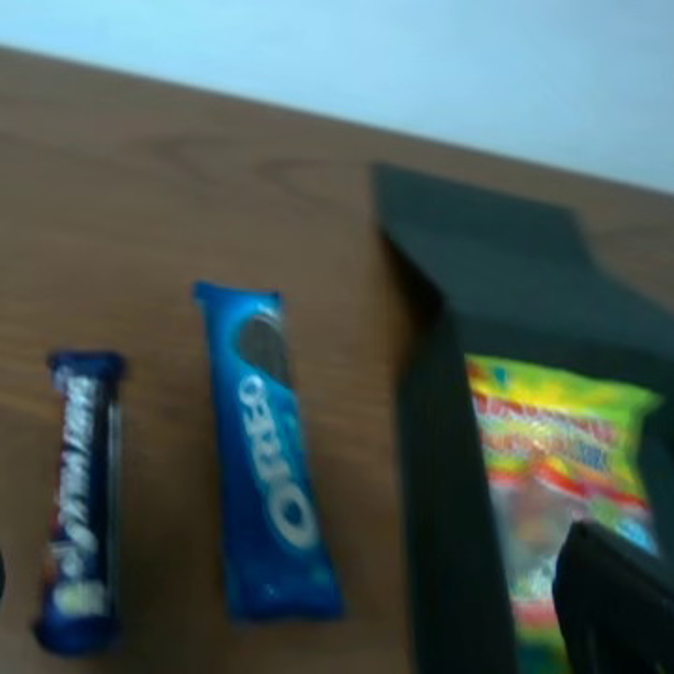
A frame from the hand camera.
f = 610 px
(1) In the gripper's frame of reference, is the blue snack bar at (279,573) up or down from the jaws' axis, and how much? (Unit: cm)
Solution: Down 13.3 centimeters.
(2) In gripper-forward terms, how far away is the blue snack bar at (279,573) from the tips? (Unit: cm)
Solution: 11.8 centimeters.
